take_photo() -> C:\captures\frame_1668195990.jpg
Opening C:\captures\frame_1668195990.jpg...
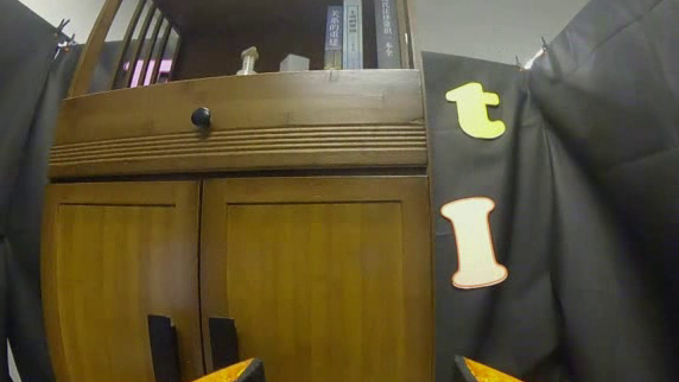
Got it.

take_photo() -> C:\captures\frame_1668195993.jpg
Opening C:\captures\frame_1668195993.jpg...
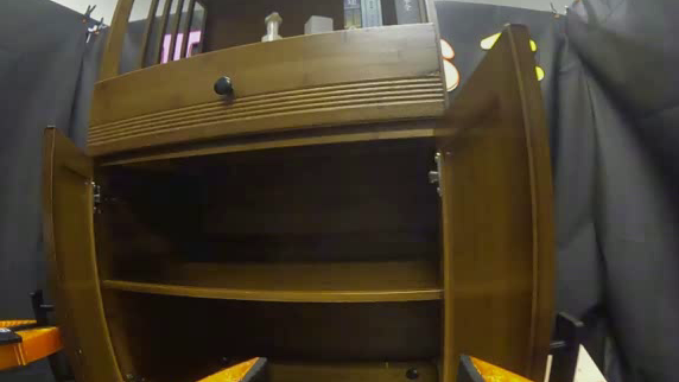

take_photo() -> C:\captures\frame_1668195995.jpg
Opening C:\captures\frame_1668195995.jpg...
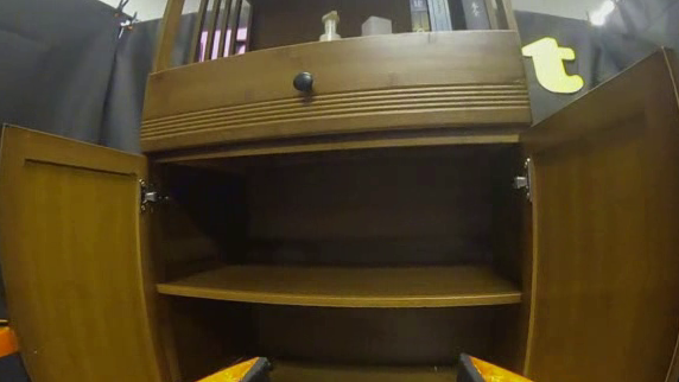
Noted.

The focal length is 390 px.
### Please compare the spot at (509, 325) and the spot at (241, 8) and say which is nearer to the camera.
spot at (509, 325)

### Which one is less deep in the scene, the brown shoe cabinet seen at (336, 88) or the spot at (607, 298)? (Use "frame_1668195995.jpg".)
spot at (607, 298)

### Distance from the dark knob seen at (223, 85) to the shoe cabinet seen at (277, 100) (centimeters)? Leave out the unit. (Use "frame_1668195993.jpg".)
8

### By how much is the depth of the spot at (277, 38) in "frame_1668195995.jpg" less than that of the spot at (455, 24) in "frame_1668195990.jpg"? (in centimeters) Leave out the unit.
68

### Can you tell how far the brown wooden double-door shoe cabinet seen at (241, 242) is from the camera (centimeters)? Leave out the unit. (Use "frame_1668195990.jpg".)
44

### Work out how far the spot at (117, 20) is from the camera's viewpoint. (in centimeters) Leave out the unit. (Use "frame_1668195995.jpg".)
116

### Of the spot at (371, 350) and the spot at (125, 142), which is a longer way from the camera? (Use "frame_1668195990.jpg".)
spot at (125, 142)

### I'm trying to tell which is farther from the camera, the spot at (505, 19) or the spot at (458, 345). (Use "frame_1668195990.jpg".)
spot at (505, 19)

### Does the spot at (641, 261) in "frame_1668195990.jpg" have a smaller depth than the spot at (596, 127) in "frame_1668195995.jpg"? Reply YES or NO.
NO

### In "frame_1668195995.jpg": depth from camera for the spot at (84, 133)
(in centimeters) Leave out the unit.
103

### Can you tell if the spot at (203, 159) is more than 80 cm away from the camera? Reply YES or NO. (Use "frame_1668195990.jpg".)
NO

